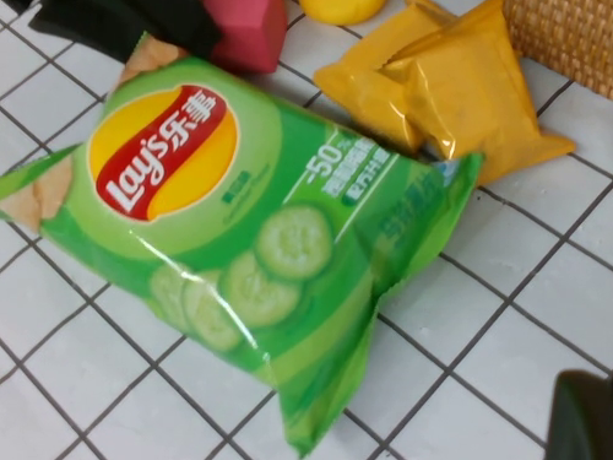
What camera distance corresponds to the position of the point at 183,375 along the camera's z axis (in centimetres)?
31.9

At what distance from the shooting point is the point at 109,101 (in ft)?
1.096

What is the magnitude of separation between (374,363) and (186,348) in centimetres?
8.2

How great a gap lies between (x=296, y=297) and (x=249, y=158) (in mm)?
65

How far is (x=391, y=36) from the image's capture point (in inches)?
14.67

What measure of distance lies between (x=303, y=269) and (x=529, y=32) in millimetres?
185

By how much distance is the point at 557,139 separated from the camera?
0.337m

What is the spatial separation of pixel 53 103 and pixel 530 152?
257mm

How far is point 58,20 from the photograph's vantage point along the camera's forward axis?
359mm

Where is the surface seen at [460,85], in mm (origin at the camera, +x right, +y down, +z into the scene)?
(67, -63, 326)

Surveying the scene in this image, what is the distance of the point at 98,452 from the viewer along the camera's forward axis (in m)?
0.308

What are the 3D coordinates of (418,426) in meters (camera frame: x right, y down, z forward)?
(0.044, 0.077, 0.293)

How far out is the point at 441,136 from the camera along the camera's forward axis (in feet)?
1.065

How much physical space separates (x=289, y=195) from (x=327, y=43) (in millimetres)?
145

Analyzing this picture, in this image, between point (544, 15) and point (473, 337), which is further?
point (544, 15)

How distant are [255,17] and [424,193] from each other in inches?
5.60

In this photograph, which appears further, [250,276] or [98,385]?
[98,385]

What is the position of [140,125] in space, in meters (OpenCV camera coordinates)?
(-0.071, -0.045, 0.321)

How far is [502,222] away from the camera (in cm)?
33.4

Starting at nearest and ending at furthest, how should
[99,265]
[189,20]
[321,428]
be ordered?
[321,428]
[99,265]
[189,20]

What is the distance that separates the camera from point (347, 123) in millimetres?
377

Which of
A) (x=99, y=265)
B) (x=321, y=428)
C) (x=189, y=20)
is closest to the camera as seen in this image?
(x=321, y=428)

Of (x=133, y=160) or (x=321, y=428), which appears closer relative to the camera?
(x=321, y=428)
